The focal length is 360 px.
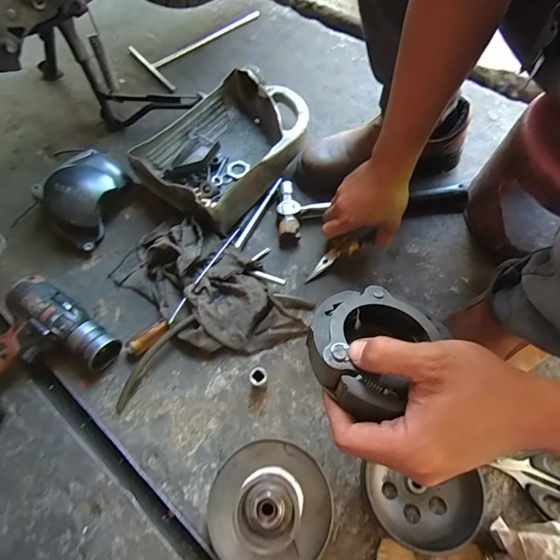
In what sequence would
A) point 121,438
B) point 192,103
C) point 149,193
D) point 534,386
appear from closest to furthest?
1. point 534,386
2. point 121,438
3. point 149,193
4. point 192,103

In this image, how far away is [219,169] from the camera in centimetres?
66.0

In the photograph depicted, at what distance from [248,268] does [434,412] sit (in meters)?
0.36

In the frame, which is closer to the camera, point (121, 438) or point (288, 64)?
point (121, 438)

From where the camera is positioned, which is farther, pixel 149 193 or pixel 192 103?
pixel 192 103

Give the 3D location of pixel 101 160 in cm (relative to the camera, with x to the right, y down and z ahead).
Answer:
(-30.5, -20.4, 61.5)

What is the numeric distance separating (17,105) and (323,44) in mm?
685

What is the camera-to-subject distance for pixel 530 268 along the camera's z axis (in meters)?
0.34

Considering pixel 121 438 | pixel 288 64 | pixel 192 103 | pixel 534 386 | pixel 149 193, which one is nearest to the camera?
pixel 534 386

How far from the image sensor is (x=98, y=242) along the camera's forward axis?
1.962 feet

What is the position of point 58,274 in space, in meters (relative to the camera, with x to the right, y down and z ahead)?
(-0.354, -0.009, 0.579)

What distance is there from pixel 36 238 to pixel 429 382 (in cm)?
65.9

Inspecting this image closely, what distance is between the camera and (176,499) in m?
0.43

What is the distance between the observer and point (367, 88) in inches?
29.38

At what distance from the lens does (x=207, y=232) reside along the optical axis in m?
0.56

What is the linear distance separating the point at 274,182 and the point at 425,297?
0.31m

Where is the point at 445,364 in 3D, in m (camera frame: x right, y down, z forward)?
(0.100, 0.051, 0.219)

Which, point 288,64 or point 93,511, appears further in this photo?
point 288,64

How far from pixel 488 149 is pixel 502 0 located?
15.05 inches

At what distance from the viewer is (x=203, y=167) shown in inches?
25.07

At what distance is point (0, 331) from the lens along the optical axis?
21.34 inches

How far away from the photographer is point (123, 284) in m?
0.56

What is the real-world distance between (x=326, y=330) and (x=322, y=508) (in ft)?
0.80
